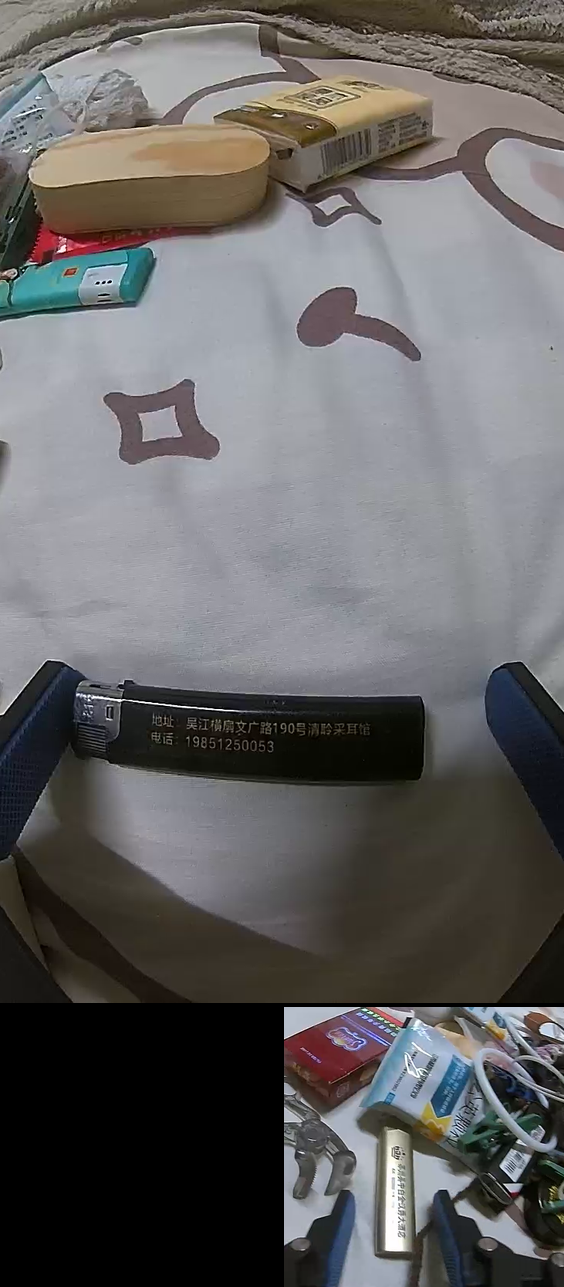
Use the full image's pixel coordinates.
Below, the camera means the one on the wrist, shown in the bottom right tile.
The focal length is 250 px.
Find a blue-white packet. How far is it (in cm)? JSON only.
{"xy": [422, 1079], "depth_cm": 13.9}
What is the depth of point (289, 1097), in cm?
14.5
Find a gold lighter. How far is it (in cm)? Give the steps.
Pixel: (395, 1193)
Edge pixels: (375, 1192), (413, 1193)
Apparent size = √((413 − 375)² + (1193 − 1192)²) = 38 px
True size ≈ 1.9 cm
Distance = focal length × true size / apparent size = 250 × 1.9 / 38 = 12.5 cm
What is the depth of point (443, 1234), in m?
0.095
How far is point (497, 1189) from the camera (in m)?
0.118
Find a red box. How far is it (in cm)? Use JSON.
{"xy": [339, 1055], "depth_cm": 14.5}
